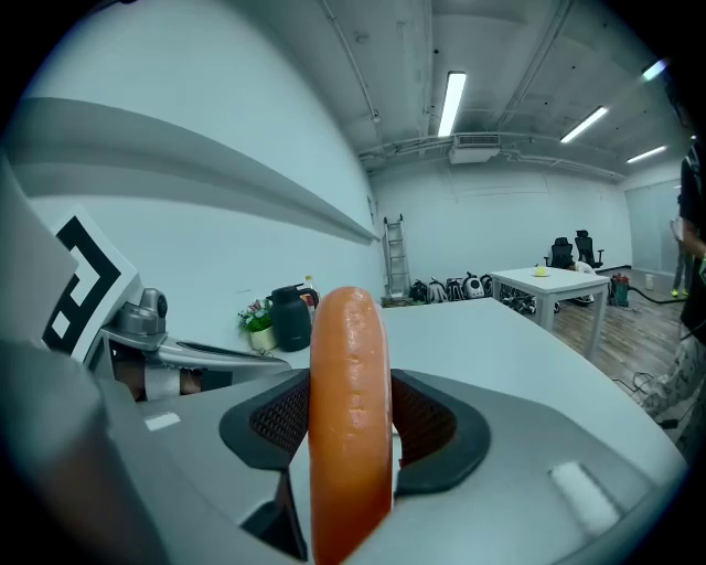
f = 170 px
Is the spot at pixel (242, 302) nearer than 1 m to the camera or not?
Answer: yes
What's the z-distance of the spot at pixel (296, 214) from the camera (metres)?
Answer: 0.990
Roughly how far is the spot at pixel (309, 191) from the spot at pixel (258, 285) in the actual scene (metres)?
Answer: 0.592
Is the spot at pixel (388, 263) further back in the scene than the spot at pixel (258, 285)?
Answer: yes
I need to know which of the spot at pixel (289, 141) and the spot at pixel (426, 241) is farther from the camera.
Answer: spot at pixel (426, 241)
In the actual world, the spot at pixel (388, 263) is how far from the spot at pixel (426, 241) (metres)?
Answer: 0.922
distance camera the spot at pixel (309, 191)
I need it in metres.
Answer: 0.869
